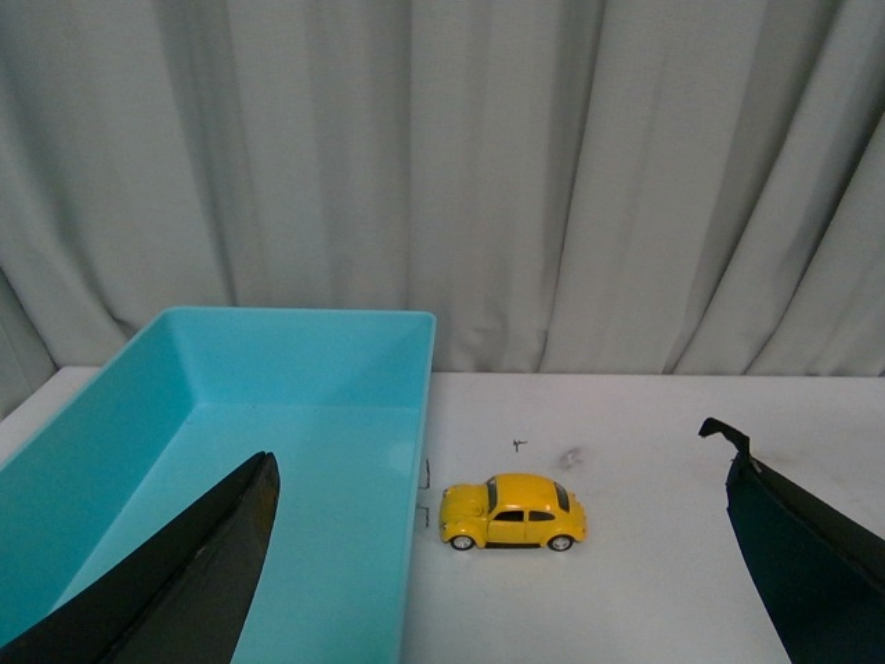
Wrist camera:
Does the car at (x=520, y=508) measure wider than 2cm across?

yes

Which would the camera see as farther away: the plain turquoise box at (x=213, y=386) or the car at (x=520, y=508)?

plain turquoise box

